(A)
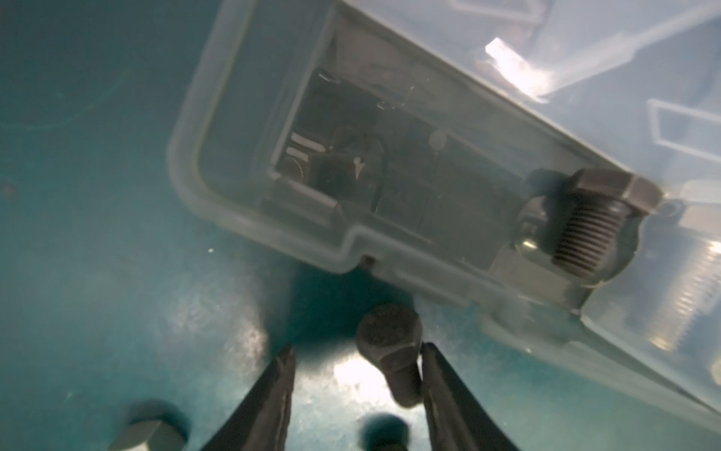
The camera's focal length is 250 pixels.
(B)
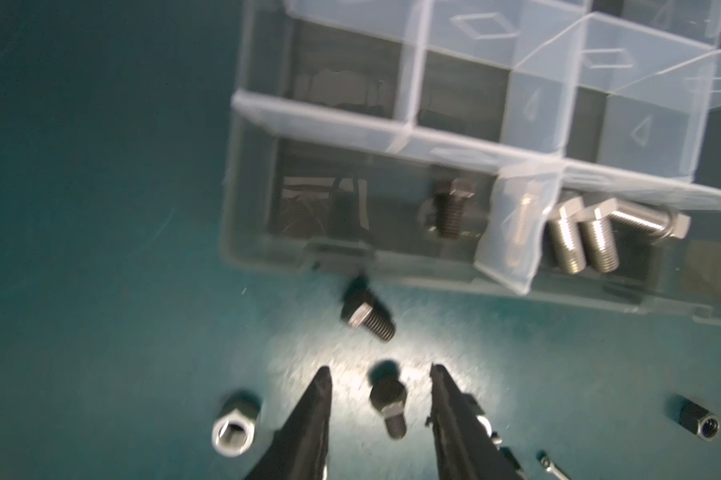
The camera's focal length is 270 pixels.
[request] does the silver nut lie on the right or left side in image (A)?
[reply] Left.
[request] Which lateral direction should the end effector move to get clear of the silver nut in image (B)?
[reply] Right.
